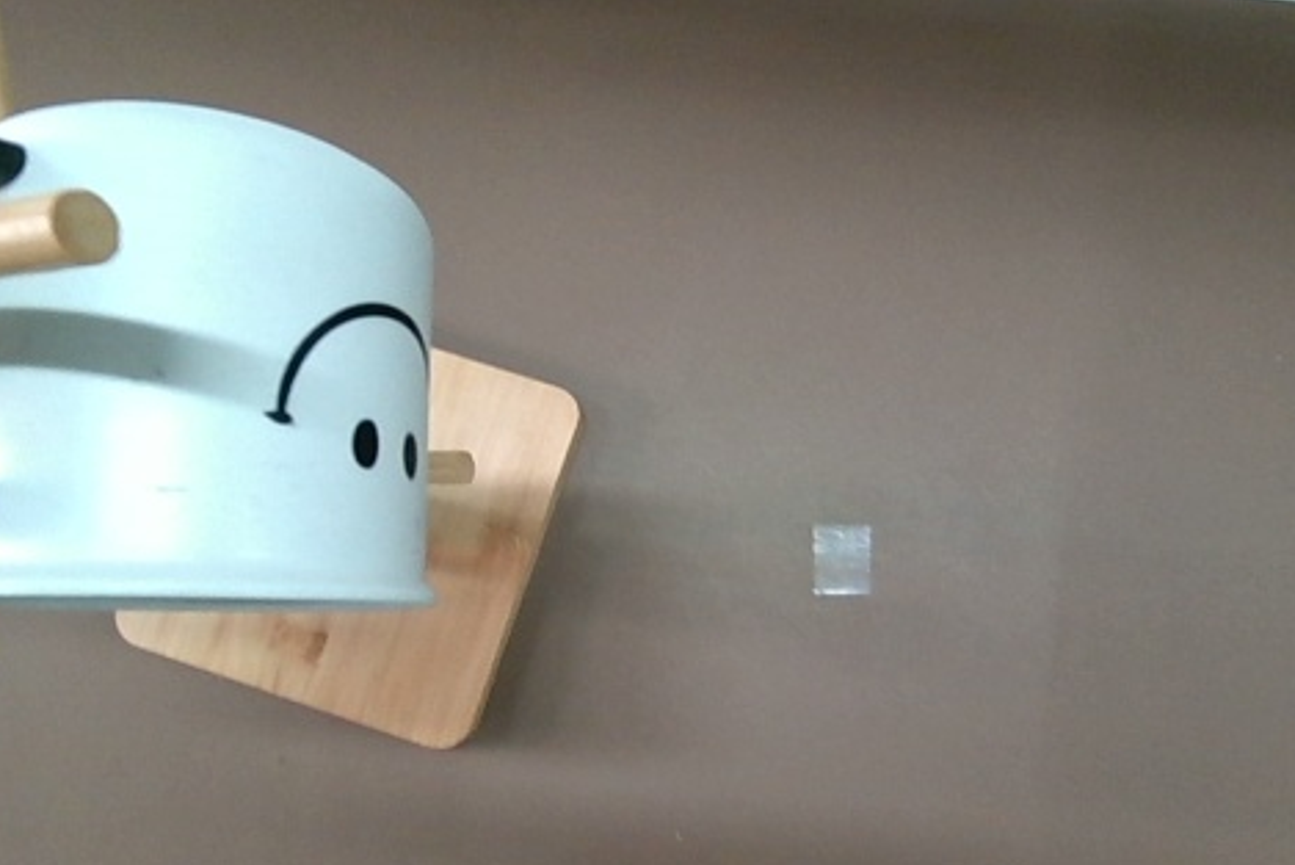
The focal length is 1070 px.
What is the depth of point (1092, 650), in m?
0.45
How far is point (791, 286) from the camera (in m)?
0.47
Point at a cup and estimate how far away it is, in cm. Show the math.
Location: (169, 374)
Opposite edges: (160, 103), (160, 603)
Size in the image = 603 - 103 = 500 px
True size ≈ 8.6 cm
Depth = focal length * true size / size in the image = 1070 * 8.6 / 500 = 18.4 cm
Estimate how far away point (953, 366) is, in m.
0.47
